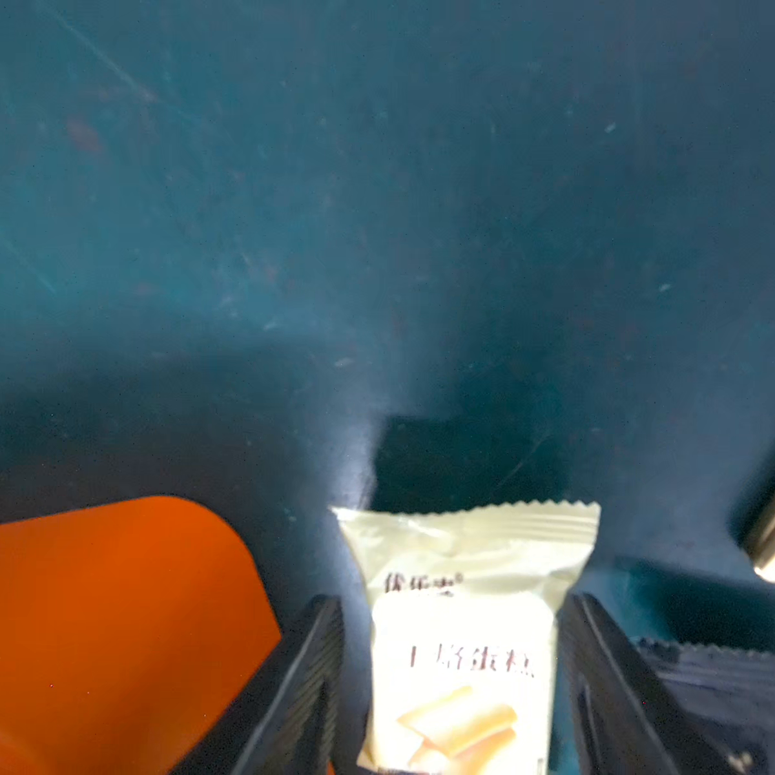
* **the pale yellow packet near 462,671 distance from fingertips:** 1 centimetre.
